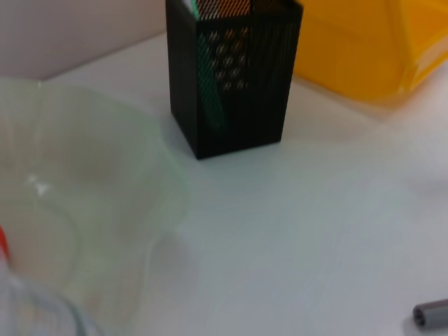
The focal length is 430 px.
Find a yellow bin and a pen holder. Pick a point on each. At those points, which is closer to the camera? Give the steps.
Yellow bin: pixel (365, 50), depth: about 33.8 cm
Pen holder: pixel (234, 84), depth: about 28.0 cm
Comparison: 28.0 < 33.8
Answer: pen holder
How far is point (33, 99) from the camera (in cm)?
28.8
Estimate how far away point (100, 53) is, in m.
0.410
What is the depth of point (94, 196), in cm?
27.7
